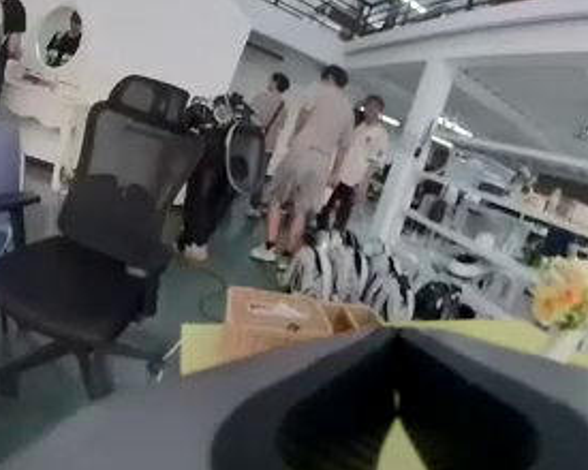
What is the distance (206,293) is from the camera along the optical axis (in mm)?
2283

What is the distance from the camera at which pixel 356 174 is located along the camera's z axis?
3.069 m

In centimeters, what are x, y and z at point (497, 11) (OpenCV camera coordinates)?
(166.1, -191.7, 196.6)

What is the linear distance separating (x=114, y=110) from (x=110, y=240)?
50.9 centimetres

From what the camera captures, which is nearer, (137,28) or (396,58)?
(137,28)

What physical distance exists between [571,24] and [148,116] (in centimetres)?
272.7

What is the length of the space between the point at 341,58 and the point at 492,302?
13.768ft

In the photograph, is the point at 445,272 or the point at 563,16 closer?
the point at 563,16

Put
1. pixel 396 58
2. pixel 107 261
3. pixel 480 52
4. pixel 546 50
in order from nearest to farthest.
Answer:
pixel 107 261 < pixel 546 50 < pixel 480 52 < pixel 396 58

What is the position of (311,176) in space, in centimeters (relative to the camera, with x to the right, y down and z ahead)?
(12.6, -46.2, 255.4)

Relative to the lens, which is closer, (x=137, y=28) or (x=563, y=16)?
(x=563, y=16)

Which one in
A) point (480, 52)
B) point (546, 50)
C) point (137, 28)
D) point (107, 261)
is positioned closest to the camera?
point (107, 261)

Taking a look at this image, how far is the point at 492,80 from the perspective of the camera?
3.233m

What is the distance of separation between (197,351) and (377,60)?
424.4 centimetres

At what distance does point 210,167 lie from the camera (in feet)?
7.496

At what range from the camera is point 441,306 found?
214.6 cm

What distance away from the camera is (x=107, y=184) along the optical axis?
4.210 feet

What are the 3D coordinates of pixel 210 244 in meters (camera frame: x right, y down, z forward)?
(-0.738, 0.092, 2.977)

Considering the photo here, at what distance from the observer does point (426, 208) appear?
2.917 m

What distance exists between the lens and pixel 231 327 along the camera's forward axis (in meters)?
0.539

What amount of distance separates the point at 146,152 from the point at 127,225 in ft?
0.953

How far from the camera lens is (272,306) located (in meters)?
0.618

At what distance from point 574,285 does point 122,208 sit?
1.457m
